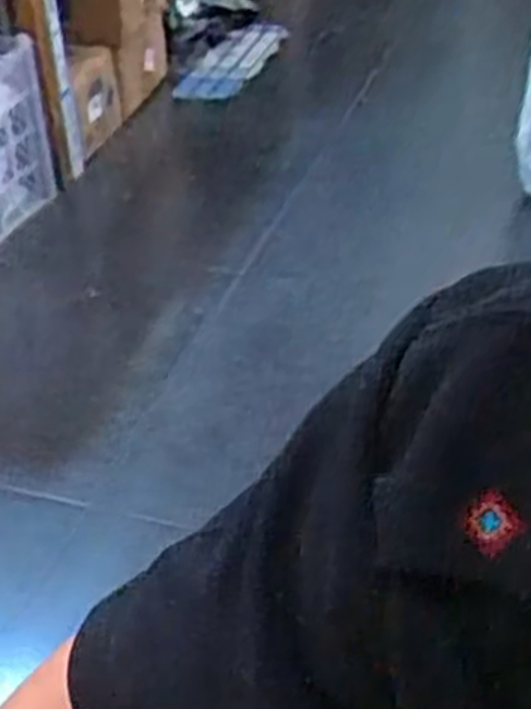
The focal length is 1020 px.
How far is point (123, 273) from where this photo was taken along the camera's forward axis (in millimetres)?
1722

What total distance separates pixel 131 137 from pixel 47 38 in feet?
0.954

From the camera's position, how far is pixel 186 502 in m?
1.338

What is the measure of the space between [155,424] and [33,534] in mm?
232

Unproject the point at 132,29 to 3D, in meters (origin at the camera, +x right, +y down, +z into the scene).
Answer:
(-0.258, -0.600, 2.072)

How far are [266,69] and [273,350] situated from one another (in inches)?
41.68

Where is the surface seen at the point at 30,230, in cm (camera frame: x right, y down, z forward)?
(-44.3, -22.6, 196.3)

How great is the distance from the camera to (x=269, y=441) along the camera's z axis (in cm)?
141.4

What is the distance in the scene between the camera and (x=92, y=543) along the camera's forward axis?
130.0 centimetres

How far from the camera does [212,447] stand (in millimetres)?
1401

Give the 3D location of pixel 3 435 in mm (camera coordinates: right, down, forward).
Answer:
(-385, 119, 1482)

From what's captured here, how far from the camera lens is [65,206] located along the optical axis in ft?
6.609

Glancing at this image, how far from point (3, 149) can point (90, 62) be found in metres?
0.251

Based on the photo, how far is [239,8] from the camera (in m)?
2.357

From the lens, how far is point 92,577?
4.092 feet

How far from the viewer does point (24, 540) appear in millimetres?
1325
